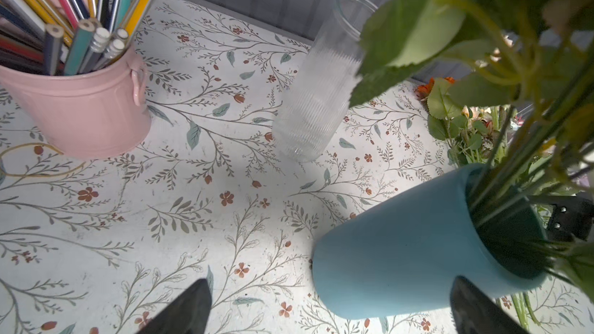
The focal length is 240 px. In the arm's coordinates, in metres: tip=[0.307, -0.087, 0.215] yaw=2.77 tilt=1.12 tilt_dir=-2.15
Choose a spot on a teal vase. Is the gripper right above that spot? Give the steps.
Teal vase: at (402, 254)
Going straight down, the gripper lands at: (249, 318)
Offset right in the image ≈ 0.074 m
Offset up in the image ≈ 0.030 m
Image right, in the arm's axes = (cos(yaw), sin(yaw)) = (cos(2.77), sin(2.77)) = (-0.932, 0.363)
Image up, in the arm's axes = (-sin(yaw), cos(yaw)) = (-0.363, -0.932)
Move = offset right × image right + offset up × image up = 0.074 × (-0.932, 0.363) + 0.030 × (-0.363, -0.932) = (-0.080, -0.001) m
New position = tip + move = (0.307, -0.087) + (-0.080, -0.001) = (0.227, -0.088) m
Distance to move = √((-0.080)² + (-0.001)²) = 0.080 m
Lined up (within 0.02 m)? 0.080 ≥ 0.02, so no
